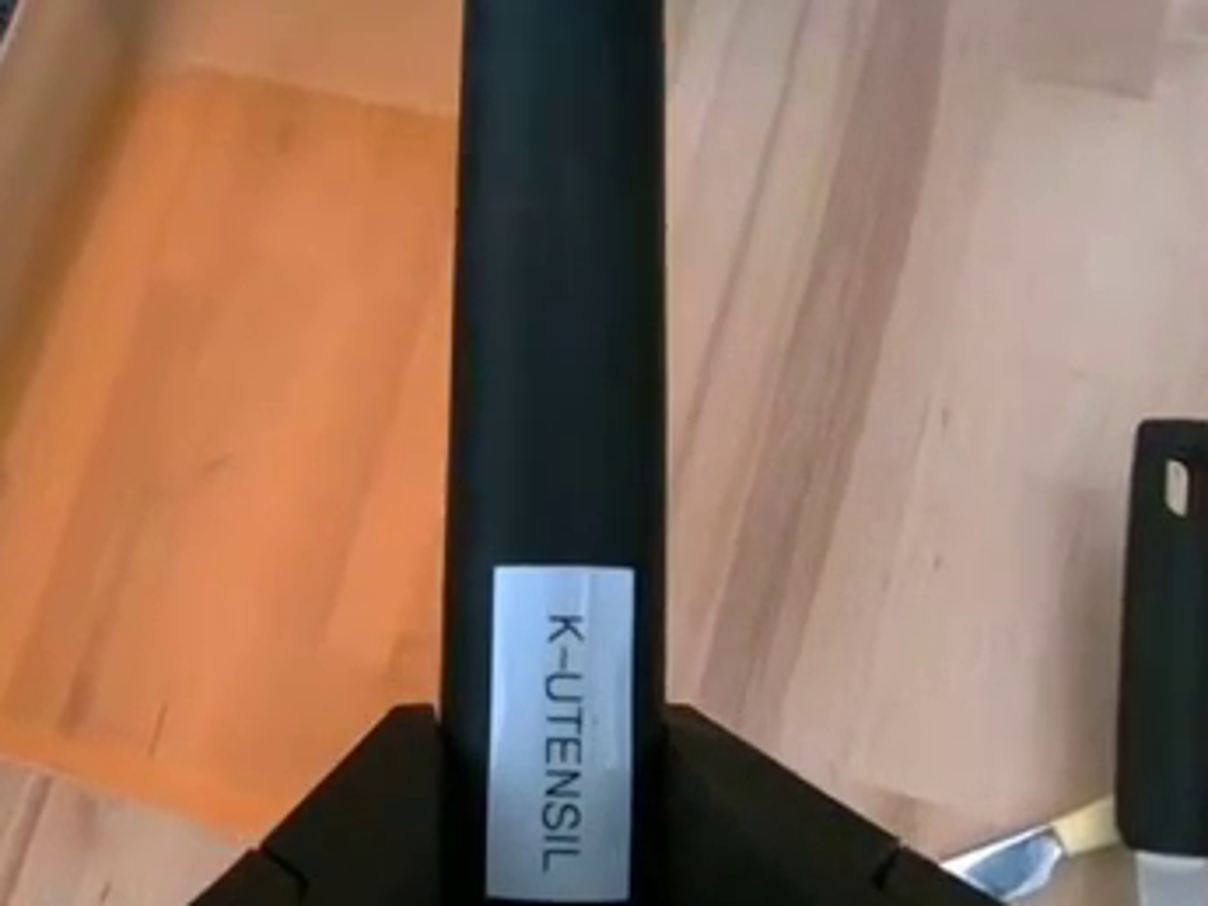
[INFO] the small silver label at (561, 771) span across: 1.1 cm
[INFO] the small silver label at (561, 771) tip-to-tip length: 2.7 cm
[INFO] sensor-to-orange tray at (110, 582) distance: 36.2 cm
